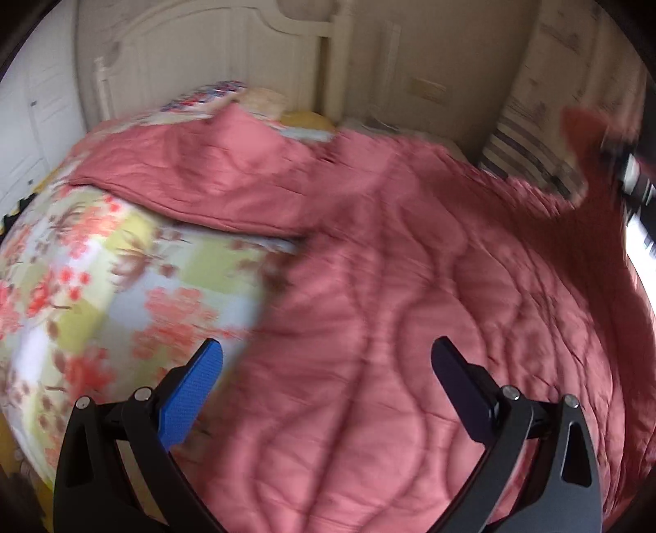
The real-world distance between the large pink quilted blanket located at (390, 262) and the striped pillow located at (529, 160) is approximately 30.8 inches.
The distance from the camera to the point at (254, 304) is 8.0 inches.
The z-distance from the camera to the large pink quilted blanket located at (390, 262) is 8.4 inches.
